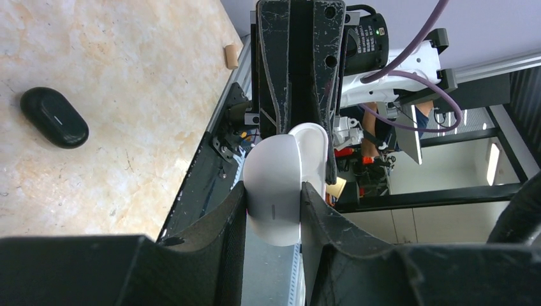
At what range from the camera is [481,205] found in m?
3.648

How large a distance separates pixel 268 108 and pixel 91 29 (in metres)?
0.291

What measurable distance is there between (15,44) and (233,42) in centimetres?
47.1

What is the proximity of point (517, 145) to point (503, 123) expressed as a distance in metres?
0.343

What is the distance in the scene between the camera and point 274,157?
0.406 feet

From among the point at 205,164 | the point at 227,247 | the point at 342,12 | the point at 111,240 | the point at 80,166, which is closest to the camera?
the point at 111,240

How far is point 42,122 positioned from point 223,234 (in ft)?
0.926

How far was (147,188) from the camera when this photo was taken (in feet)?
1.264

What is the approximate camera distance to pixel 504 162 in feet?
12.389

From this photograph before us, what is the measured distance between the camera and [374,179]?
17.514 ft

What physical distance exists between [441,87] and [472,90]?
57.3cm

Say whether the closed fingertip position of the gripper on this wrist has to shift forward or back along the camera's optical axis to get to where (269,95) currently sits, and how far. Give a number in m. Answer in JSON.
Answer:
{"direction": "forward", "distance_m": 0.054}

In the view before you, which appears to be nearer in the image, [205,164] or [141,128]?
[141,128]

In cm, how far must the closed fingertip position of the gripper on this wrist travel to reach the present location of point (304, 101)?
6.4

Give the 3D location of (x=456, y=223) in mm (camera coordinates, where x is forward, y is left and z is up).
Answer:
(3717, -2471, -959)

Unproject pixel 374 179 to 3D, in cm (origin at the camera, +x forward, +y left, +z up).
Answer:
(533.8, -192.2, -51.3)

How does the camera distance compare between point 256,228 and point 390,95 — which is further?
point 390,95

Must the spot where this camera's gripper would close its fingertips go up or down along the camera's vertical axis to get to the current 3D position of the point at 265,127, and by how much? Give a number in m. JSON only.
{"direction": "up", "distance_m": 0.039}

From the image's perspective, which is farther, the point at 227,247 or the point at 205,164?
the point at 205,164

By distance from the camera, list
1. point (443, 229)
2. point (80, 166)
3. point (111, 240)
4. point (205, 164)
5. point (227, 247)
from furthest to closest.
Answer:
point (443, 229)
point (205, 164)
point (80, 166)
point (227, 247)
point (111, 240)

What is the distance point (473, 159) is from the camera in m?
4.142

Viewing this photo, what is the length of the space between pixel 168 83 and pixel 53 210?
0.827ft

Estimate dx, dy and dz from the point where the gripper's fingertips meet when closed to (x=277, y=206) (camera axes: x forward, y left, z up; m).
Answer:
(-0.020, -0.001, -0.006)

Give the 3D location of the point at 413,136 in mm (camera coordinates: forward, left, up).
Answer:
(1070, -538, 66)

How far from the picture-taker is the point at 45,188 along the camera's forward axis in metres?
0.272

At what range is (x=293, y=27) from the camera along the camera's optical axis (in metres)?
0.186

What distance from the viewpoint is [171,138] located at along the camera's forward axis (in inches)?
17.38
